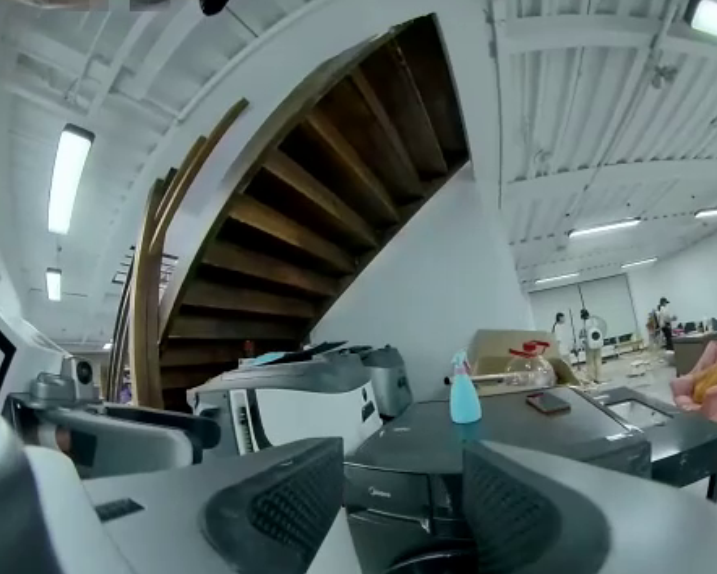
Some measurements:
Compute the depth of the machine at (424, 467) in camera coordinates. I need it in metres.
around 0.350 m
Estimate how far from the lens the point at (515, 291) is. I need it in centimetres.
around 208.1 cm
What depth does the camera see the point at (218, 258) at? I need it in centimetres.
around 125.7 cm
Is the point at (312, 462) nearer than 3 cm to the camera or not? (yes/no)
no
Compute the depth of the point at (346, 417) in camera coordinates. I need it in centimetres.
around 73.8 cm
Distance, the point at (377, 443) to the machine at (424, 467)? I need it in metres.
around 0.195 m
